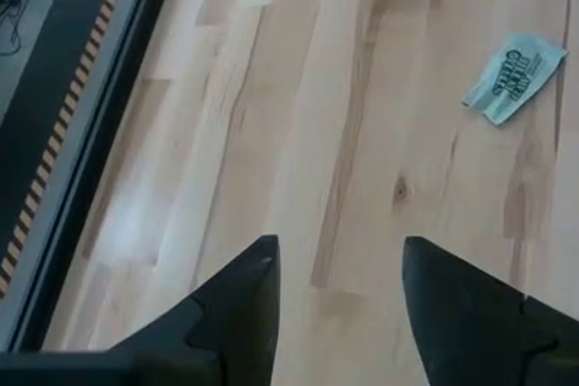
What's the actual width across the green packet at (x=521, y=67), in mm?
~31 mm
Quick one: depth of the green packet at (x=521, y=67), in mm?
~273 mm
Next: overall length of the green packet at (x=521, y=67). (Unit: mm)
~59 mm
